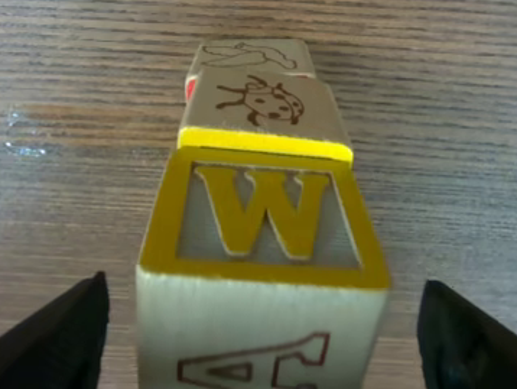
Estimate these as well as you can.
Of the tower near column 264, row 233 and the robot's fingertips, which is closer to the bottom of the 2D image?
the robot's fingertips
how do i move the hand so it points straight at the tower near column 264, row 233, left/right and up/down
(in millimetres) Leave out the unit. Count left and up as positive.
-1, +32
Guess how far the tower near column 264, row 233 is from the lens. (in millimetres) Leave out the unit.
64
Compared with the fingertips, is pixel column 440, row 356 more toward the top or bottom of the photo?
bottom
